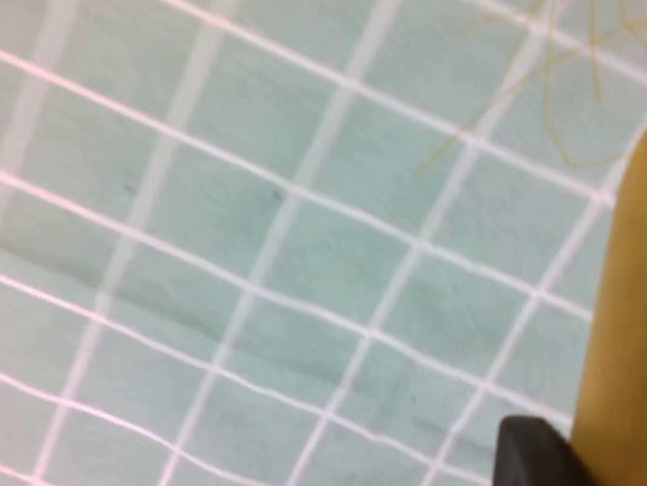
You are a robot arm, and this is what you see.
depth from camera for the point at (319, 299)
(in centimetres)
26.6cm
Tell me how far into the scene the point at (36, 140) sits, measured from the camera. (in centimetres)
25.5cm
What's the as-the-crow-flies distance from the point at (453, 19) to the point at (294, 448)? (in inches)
6.6in
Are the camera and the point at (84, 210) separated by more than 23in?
No
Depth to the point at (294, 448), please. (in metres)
0.287m
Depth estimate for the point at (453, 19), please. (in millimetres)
234mm
